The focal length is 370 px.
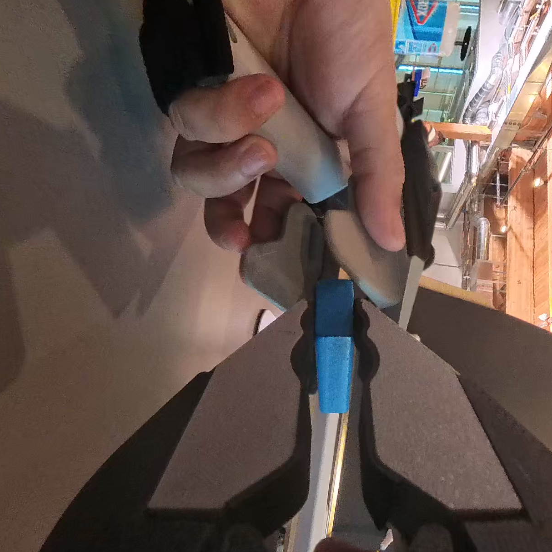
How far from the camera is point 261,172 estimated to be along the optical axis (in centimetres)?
16.2

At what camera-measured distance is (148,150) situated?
188mm

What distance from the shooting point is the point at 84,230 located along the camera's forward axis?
152 mm

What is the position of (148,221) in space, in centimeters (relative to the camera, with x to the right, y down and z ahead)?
(-5.7, -2.2, 19.0)

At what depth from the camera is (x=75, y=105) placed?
148mm

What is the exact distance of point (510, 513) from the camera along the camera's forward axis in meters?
0.051

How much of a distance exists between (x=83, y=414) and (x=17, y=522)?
0.039 meters

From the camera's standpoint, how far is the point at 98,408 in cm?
16.0

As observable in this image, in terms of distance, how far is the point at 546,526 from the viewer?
48 millimetres

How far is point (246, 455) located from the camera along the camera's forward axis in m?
0.070

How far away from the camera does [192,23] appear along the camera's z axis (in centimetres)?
14.0

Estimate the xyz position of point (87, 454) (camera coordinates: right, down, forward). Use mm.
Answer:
(-75, 75, 154)

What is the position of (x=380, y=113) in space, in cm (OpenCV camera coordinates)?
(4.4, -6.4, 15.7)
